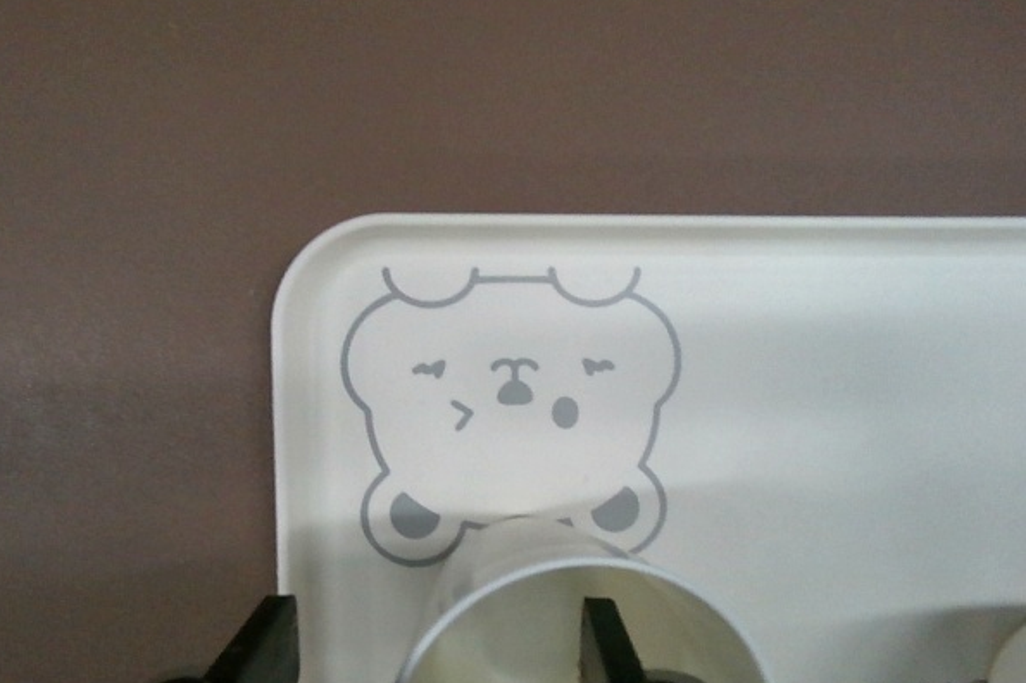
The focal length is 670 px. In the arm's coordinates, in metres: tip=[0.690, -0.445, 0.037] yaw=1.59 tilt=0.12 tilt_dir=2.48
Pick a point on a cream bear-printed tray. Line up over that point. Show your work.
Cream bear-printed tray: at (775, 406)
Going straight down, the gripper lands at: (436, 599)
Offset right in the picture ≈ 0.107 m
Offset up in the picture ≈ 0.057 m
Picture right, in the arm's axes = (cos(yaw), sin(yaw)) = (cos(1.59), sin(1.59)) = (-0.019, 1.000)
Picture up, in the arm's axes = (-sin(yaw), cos(yaw)) = (-1.000, -0.019)
Move = offset right · picture right + offset up · picture up = 0.107 · (-0.019, 1.000) + 0.057 · (-1.000, -0.019) = (-0.059, 0.106) m
Goal = tip + move = (0.690, -0.445) + (-0.059, 0.106) = (0.631, -0.339) m
Distance to move = √((-0.059)² + 0.106²) = 0.121 m
Already lined up (within 0.02 m)? 0.121 ≥ 0.02, so no
